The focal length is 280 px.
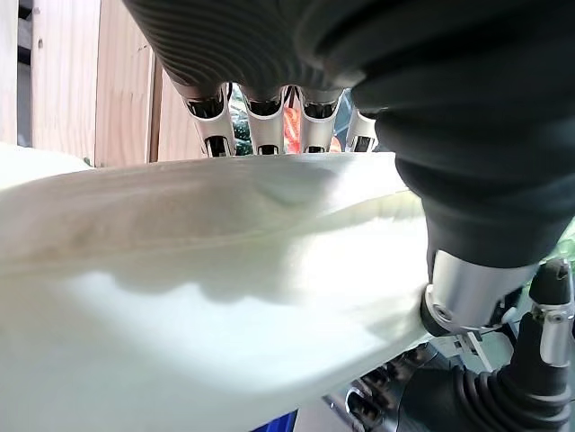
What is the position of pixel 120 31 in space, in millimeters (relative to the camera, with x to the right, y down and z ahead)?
(-148, -171, 241)

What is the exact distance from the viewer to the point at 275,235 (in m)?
0.093

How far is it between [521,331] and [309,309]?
10.6 cm

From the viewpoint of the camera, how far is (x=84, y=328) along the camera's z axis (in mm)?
85

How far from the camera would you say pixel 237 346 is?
10.1 centimetres

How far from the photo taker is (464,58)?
0.038 m

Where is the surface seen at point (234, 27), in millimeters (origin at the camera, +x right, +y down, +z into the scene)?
(-12, -44, 60)

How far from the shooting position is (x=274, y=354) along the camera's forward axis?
0.106m

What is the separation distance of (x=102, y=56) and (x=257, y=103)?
0.697 feet

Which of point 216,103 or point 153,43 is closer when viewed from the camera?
point 153,43

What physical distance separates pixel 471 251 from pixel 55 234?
0.113 metres

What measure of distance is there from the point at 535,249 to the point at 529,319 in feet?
0.314

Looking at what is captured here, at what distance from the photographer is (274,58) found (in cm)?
6.8

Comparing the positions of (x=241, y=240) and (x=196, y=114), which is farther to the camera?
(x=196, y=114)

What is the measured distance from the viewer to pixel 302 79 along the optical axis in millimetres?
79

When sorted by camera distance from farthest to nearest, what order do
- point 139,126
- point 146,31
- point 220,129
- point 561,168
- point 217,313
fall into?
point 139,126
point 220,129
point 217,313
point 146,31
point 561,168

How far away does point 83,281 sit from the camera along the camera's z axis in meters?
0.083

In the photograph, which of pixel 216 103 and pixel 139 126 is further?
pixel 139 126

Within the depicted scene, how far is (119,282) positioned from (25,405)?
0.043 m

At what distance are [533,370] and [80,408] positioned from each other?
18.0 cm

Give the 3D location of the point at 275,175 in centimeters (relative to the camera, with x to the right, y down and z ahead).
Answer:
(-0.7, -2.1, 10.2)

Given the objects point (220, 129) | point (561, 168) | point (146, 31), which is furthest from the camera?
point (220, 129)

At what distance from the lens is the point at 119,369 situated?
0.089 m
